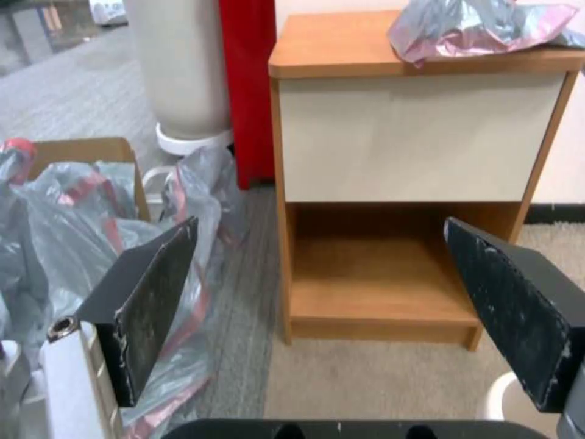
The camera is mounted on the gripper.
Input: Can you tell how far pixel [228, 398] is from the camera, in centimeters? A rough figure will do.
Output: about 57 cm
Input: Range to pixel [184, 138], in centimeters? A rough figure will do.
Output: about 107 cm
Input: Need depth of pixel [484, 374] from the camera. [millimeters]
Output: about 581 mm
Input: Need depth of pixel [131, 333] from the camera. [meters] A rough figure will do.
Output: about 0.08 m
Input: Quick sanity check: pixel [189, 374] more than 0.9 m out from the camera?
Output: no
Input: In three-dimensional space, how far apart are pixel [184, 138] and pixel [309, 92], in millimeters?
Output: about 803 mm
